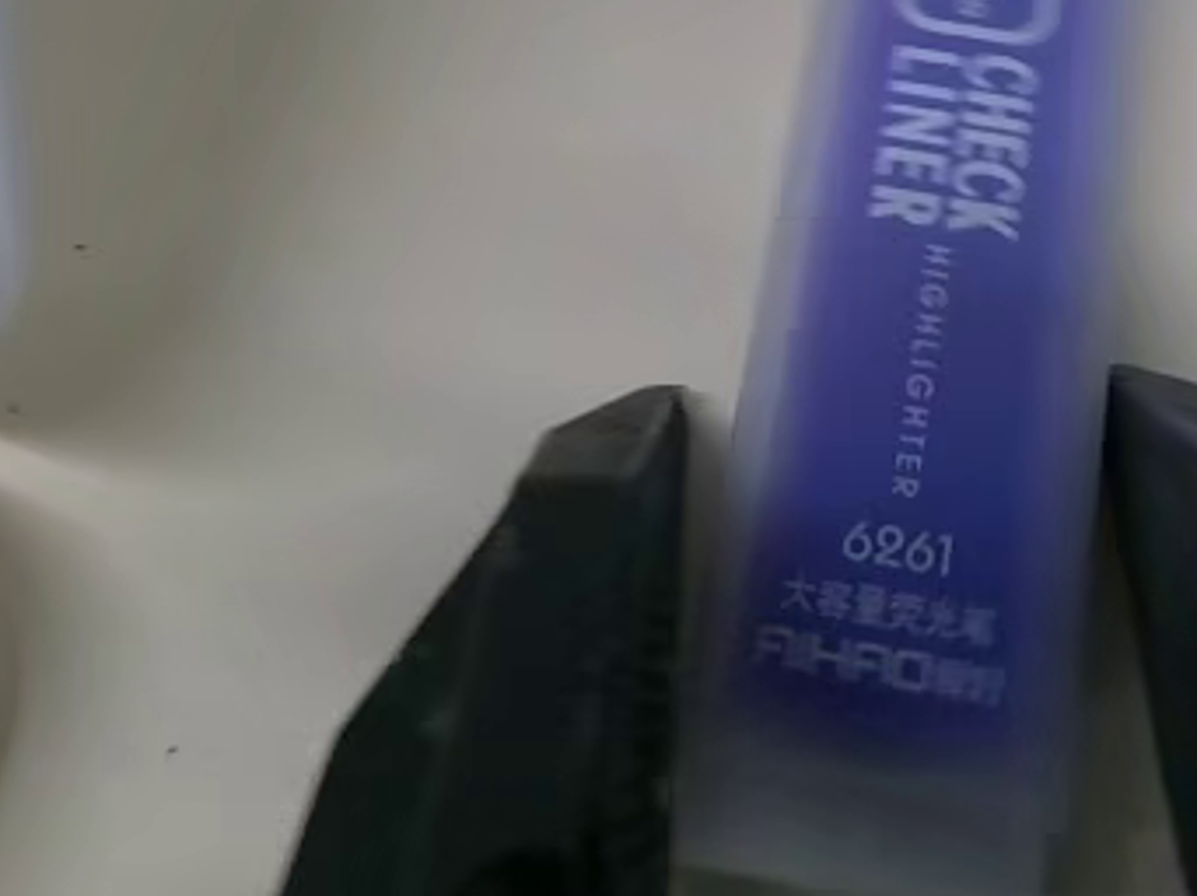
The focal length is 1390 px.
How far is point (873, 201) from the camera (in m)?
0.09
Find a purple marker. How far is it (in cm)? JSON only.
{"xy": [939, 488], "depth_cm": 8.6}
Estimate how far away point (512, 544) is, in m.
0.07
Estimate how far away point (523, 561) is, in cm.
7.2
